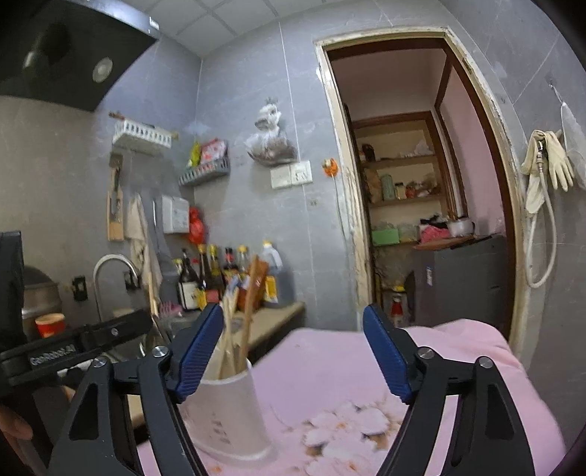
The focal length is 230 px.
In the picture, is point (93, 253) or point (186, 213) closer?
point (93, 253)

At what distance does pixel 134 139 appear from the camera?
0.66 metres

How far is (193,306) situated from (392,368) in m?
0.89

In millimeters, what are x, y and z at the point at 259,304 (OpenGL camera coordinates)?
(-123, -243, -811)

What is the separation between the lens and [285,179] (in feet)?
2.92

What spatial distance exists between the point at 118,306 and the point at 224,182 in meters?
0.71

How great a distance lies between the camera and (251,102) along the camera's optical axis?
3.161ft

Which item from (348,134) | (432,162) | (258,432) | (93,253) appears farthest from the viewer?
(432,162)

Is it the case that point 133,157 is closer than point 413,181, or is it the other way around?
point 133,157

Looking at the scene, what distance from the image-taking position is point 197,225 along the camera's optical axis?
3.219ft

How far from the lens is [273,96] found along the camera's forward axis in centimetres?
91.9

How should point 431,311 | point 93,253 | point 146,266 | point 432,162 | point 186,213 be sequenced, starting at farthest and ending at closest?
1. point 432,162
2. point 431,311
3. point 186,213
4. point 146,266
5. point 93,253

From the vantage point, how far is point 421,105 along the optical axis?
1.68 metres

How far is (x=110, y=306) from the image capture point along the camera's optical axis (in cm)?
60.1

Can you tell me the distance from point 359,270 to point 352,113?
178.9 centimetres

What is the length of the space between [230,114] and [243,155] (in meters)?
0.27

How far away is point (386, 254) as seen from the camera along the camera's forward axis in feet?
6.51

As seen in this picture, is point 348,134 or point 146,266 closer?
point 146,266

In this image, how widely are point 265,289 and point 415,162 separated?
1.86 meters

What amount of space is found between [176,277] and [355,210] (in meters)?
0.79

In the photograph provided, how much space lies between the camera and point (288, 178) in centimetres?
88.6

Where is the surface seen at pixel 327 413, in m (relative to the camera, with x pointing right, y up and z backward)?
(0.046, -0.232, -0.235)

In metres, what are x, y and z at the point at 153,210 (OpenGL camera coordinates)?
(-0.593, 0.122, -0.844)
